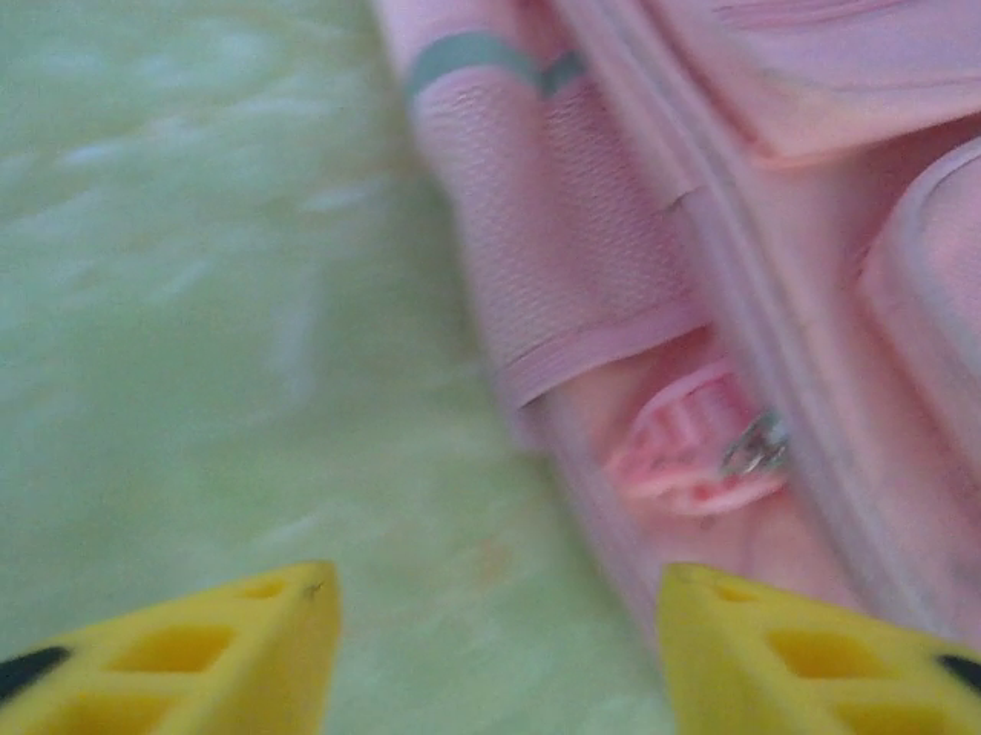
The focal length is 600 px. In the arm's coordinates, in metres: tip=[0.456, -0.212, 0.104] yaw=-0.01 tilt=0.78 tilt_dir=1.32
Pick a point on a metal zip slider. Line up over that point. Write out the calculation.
Metal zip slider: at (761, 447)
Spot straight below the gripper: (431, 535)
Gap right in the image ≈ 0.065 m
Gap up in the image ≈ 0.021 m
Image right, in the arm's axes = (cos(yaw), sin(yaw)) = (cos(-0.01), sin(-0.01)) = (1.000, -0.010)
Image up, in the arm's axes = (-sin(yaw), cos(yaw)) = (0.010, 1.000)
Move = gap right × image right + gap up × image up = 0.065 × (1.000, -0.010) + 0.021 × (0.010, 1.000) = (0.065, 0.020) m
Goal = tip + move = (0.456, -0.212) + (0.065, 0.020) = (0.521, -0.192) m
Length of the move = √(0.065² + 0.020²) = 0.068 m
Lined up already (within 0.02 m)? 0.068 ≥ 0.02, so no
